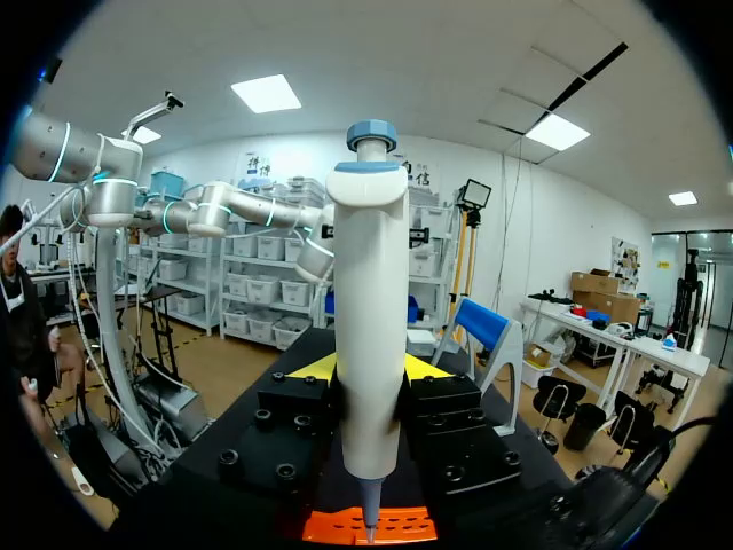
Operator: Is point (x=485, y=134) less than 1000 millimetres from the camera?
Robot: Nope
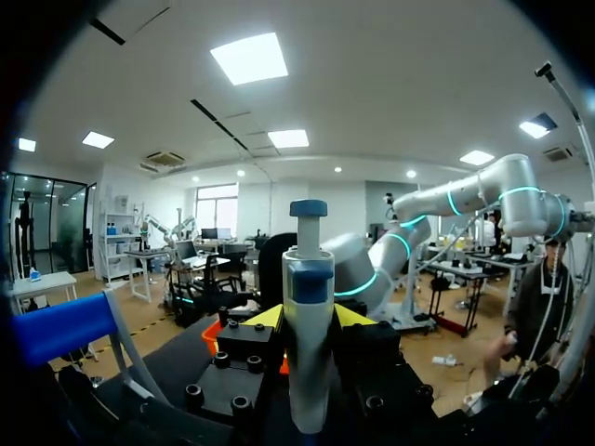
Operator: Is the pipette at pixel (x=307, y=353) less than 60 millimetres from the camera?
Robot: Nope
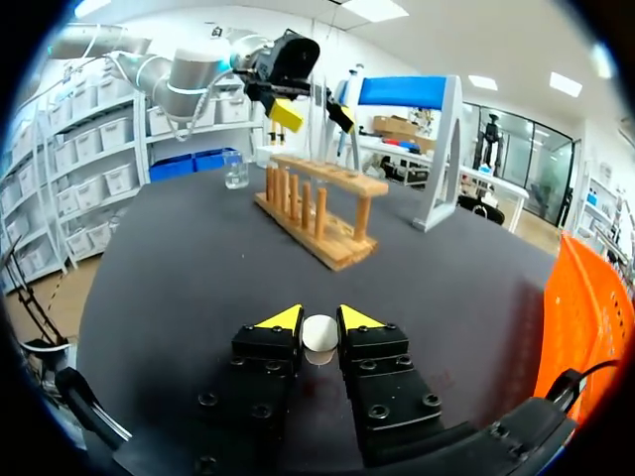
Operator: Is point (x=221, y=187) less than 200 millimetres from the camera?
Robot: Nope
